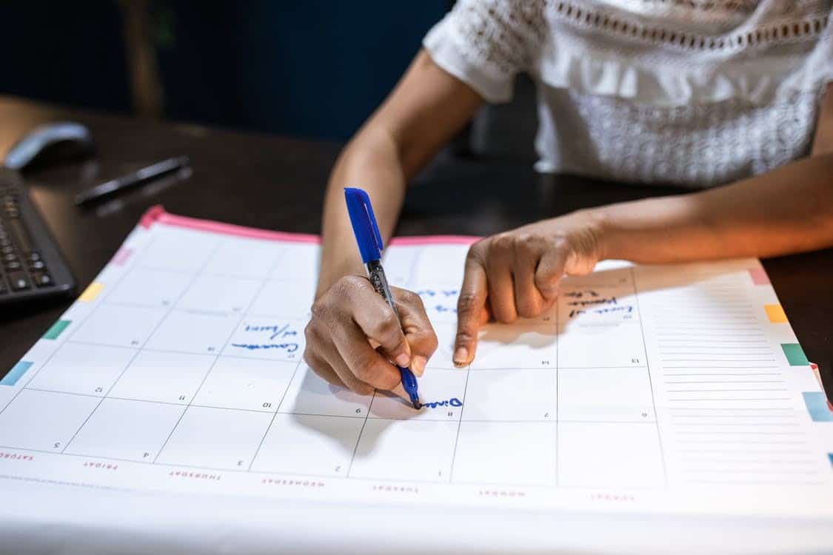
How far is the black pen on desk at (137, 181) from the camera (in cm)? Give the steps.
Endpoints: (76, 203), (187, 159)
Physical span: about 15.3 cm
Span in pixels = sqrt((187 - 76)^2 + (203 - 159)^2) = 119 px
Focal length: about 790 px
Distance = focal length * physical span / span in pixels = 790 * 15.3 / 119 = 101.6 cm
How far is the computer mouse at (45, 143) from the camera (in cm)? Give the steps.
Endpoints: (2, 161), (90, 133)
Physical span: about 12.4 cm
Span in pixels = sqrt((90 - 2)^2 + (161 - 133)^2) = 92 px
Distance = focal length * physical span / span in pixels = 790 * 12.4 / 92 = 106.5 cm
